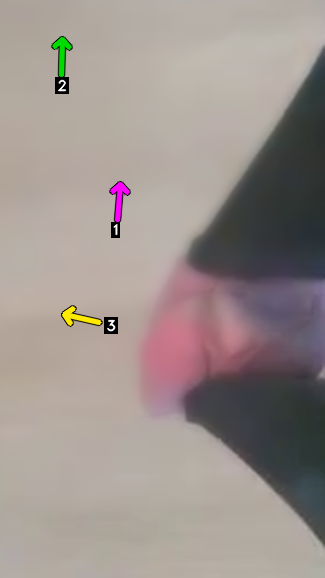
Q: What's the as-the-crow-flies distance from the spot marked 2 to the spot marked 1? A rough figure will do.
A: 59 mm
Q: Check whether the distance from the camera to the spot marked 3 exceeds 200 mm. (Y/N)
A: Y
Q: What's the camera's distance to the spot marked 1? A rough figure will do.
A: 303 mm
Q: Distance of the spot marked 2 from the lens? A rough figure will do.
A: 300 mm
